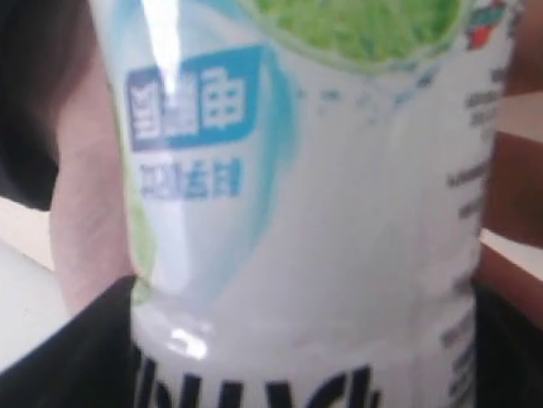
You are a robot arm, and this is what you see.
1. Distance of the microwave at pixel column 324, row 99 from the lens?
I don't see any microwave in this image.
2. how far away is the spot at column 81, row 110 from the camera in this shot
0.16 metres
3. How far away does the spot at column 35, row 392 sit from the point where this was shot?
0.08 metres
